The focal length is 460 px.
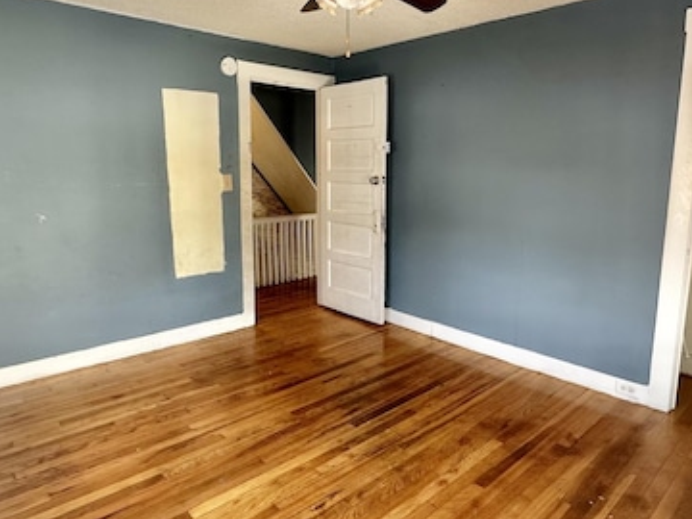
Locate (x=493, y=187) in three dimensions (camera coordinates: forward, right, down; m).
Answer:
(3.46, 1.09, -0.55)

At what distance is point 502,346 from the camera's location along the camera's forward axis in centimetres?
353

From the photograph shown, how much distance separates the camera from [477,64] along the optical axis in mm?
3409

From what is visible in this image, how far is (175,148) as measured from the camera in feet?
11.5

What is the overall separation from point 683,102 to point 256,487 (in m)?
2.94

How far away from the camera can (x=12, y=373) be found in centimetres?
297

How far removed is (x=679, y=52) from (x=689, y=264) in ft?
3.83

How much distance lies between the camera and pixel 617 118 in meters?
2.80

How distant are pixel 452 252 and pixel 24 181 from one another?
307 centimetres

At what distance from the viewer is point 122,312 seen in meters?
3.40

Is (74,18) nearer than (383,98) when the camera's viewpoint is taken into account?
Yes

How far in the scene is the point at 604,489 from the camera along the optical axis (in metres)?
2.14

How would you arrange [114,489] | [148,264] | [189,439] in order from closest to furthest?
[114,489] → [189,439] → [148,264]

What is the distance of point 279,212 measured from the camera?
267 inches

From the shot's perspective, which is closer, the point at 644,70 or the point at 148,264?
the point at 644,70

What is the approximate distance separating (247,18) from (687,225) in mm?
3061

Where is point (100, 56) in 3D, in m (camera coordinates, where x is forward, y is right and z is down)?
(3.06, -1.67, -1.39)

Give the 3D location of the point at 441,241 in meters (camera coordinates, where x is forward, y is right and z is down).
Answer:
(3.86, 0.78, -0.17)

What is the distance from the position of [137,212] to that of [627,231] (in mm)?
3296

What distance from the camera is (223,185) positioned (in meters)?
3.78

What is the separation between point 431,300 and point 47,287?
9.42 ft

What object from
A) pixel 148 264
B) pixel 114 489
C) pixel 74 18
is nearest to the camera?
pixel 114 489

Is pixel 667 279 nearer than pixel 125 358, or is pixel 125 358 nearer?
pixel 667 279
